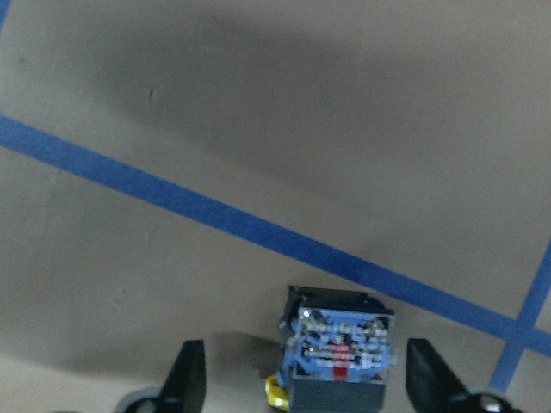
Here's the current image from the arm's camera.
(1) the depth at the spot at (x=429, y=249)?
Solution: 16.5 cm.
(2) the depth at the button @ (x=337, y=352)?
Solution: 13.3 cm.
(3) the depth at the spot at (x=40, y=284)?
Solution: 14.3 cm.
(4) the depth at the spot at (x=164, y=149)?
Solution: 14.5 cm.
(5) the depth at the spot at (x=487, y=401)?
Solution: 10.6 cm.
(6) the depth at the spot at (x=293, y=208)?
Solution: 15.5 cm.
